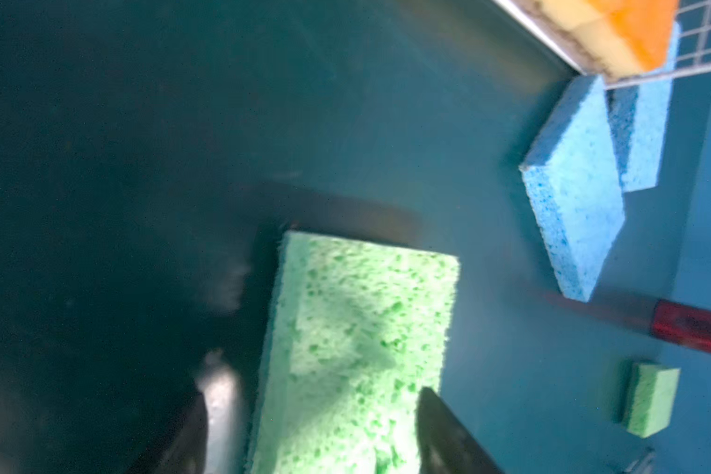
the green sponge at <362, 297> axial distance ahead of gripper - 0.8 inches
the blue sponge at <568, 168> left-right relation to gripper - right
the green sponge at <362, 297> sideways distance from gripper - 0.7 inches to the right
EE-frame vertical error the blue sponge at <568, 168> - 1.3 inches up
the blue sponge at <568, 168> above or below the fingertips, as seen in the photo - above
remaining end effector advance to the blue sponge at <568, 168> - 4.2 inches
